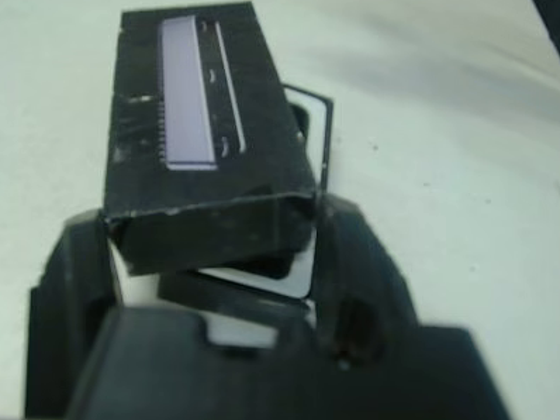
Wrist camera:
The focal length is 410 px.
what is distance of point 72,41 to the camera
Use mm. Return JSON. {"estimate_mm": 194}
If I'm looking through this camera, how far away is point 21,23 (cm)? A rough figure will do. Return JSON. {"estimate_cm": 19}
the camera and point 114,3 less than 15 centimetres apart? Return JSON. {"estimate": false}
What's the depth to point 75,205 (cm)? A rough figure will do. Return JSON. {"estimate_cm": 14}
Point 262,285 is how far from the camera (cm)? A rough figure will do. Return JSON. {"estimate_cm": 12}
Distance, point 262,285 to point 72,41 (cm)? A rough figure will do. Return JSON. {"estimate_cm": 15}
